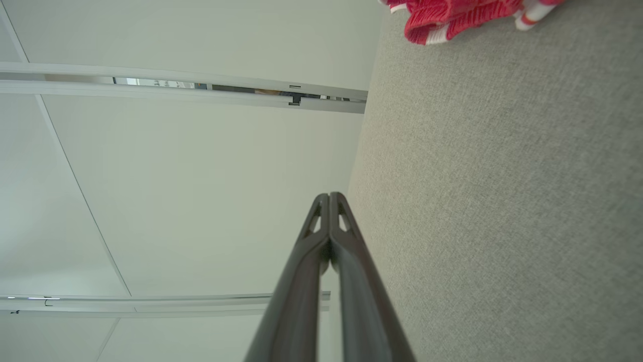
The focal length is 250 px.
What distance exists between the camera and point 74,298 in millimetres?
1209

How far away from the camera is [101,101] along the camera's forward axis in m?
0.750

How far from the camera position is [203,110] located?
79.7 centimetres

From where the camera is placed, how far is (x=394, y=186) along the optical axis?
0.298 meters

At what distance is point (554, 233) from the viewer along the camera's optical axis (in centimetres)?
12.9

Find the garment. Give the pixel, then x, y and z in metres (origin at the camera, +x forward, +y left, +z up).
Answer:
(451, 14), at (0.148, -0.081, 0.101)

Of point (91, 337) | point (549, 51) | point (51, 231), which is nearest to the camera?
point (549, 51)

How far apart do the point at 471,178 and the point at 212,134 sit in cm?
82.9

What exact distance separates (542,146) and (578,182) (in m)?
0.027

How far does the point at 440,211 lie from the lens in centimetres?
21.5

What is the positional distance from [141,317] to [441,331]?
1552 millimetres

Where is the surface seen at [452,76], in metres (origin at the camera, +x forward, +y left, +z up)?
(0.207, -0.112, 0.087)

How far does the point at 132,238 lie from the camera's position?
1.034 meters

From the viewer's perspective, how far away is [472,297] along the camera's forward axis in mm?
181

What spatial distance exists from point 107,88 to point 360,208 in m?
0.845

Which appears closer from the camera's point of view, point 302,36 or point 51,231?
point 302,36

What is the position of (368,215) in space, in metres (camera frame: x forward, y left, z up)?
(0.378, -0.074, -0.055)
